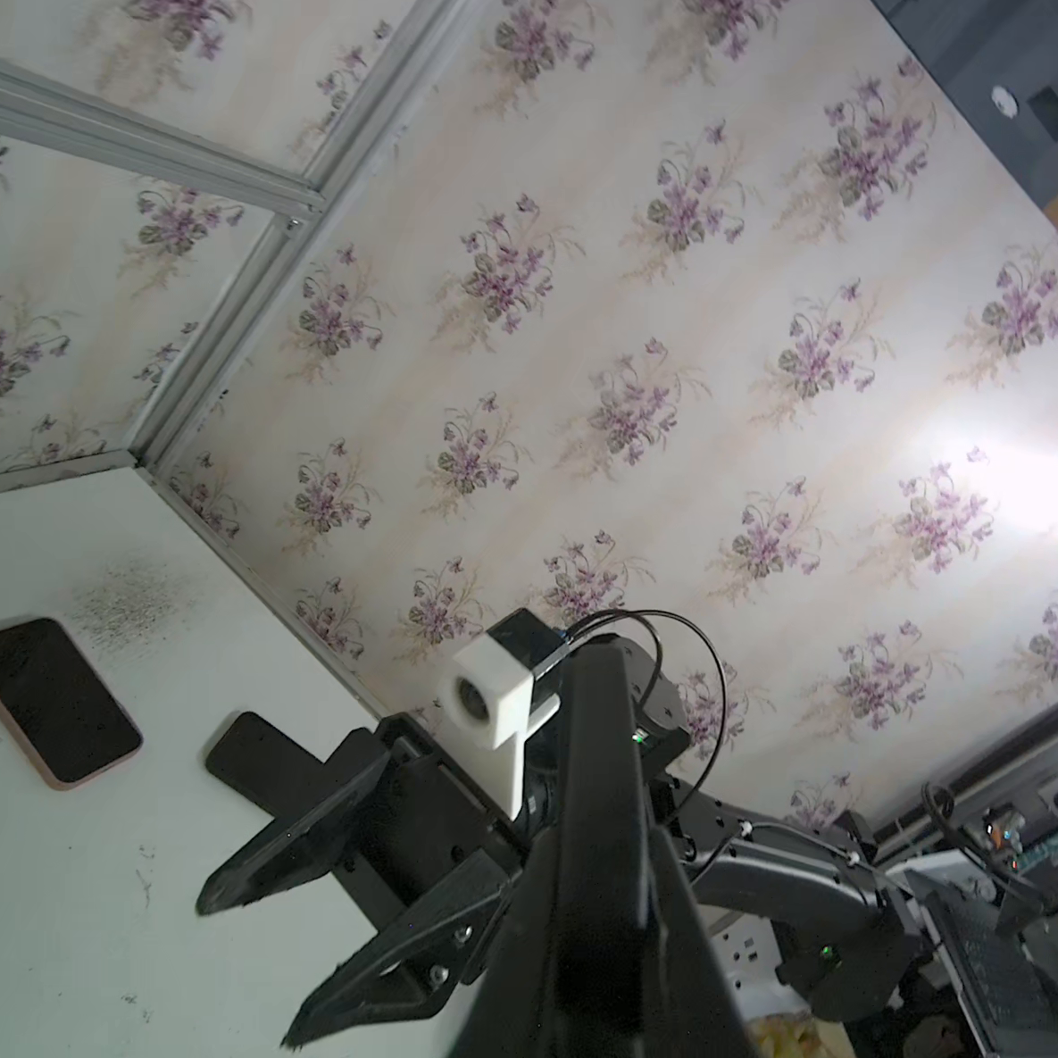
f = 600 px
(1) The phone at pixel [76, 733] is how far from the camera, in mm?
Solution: It's roughly 523mm from the lens.
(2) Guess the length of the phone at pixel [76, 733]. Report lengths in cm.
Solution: I'd guess 14.8cm.
